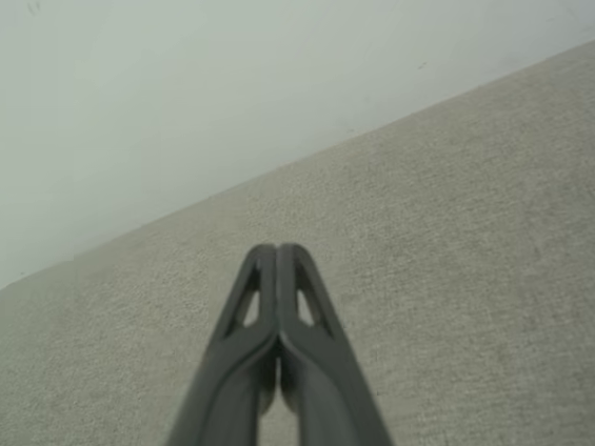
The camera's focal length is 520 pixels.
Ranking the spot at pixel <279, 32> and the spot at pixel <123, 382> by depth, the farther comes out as the spot at pixel <279, 32>.
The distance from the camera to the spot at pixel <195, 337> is 34.3 centimeters.
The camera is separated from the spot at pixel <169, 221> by 55.5 centimeters.
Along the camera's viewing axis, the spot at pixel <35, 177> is 76.3 centimeters out.
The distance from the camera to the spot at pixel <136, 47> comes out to 62.6 centimeters.
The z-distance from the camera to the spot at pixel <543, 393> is 20.9 centimeters.
